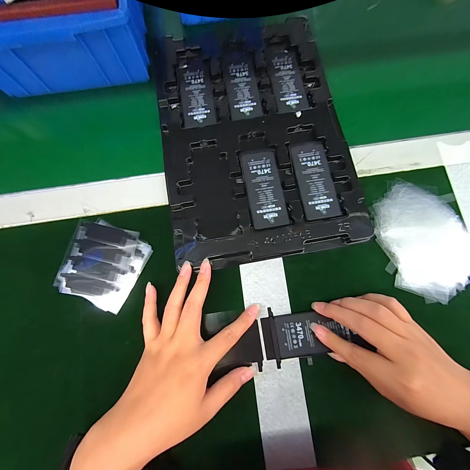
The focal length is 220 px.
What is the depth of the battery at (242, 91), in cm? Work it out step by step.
Edges: (235, 52), (247, 118)
True span ≈ 9.0 cm
Span in pixels = √((247 - 235)² + (118 - 52)²) = 67 px
Distance = focal length × true span / span in pixels = 220 × 9.0 / 67 = 29.6 cm
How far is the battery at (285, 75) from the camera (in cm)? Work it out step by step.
Edges: (279, 46), (294, 112)
True span ≈ 9.2 cm
Span in pixels = √((294 - 279)² + (112 - 46)²) = 68 px
Distance = focal length × true span / span in pixels = 220 × 9.2 / 68 = 29.8 cm
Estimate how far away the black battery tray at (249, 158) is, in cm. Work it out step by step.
Edges: (223, 28), (264, 260)
True span ≈ 30.2 cm
Span in pixels = √((264 - 223)² + (260 - 28)²) = 236 px
Distance = focal length × true span / span in pixels = 220 × 30.2 / 236 = 28.2 cm
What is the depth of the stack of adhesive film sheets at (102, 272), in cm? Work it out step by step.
Edges: (133, 230), (100, 309)
True span ≈ 9.8 cm
Span in pixels = √((133 - 100)² + (309 - 230)²) = 86 px
Distance = focal length × true span / span in pixels = 220 × 9.8 / 86 = 25.1 cm
